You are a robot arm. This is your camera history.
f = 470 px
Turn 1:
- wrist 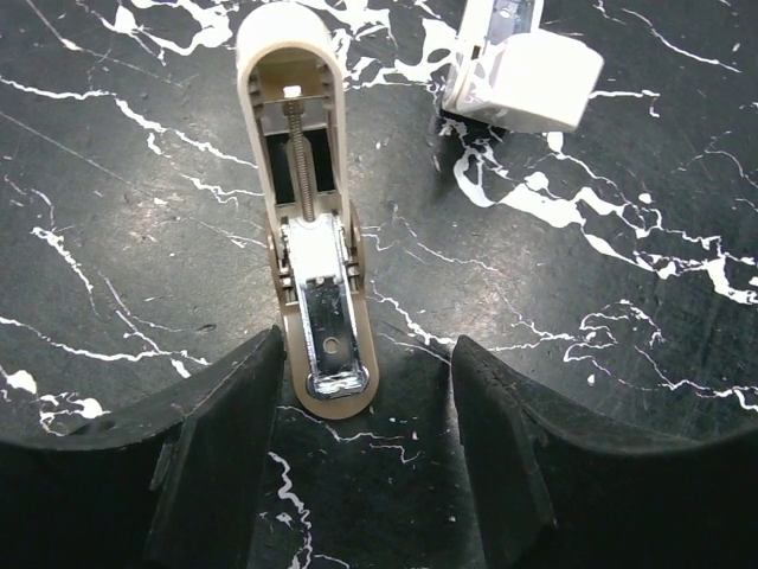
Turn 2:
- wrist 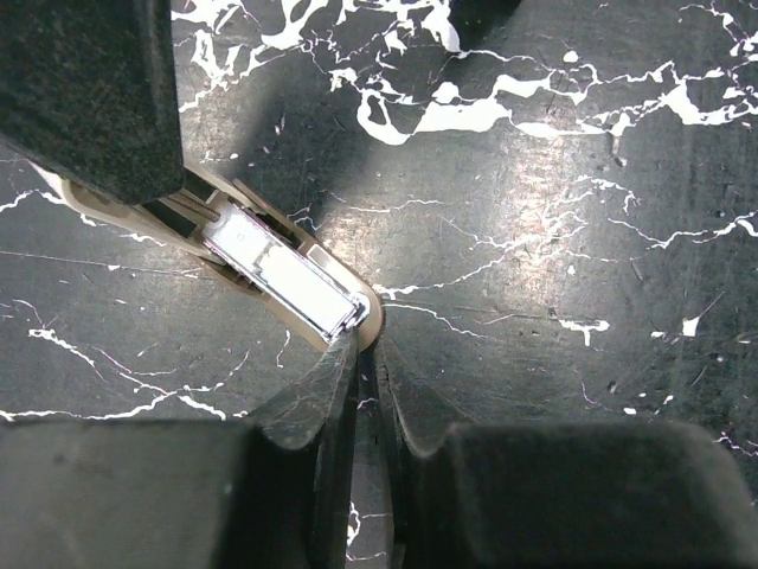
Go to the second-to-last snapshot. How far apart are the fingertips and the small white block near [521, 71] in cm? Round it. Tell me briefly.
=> 9 centimetres from the fingertips.
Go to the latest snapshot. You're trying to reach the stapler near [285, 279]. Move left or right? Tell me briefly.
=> From what I can see, left.
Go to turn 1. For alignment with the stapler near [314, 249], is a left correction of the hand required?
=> Yep
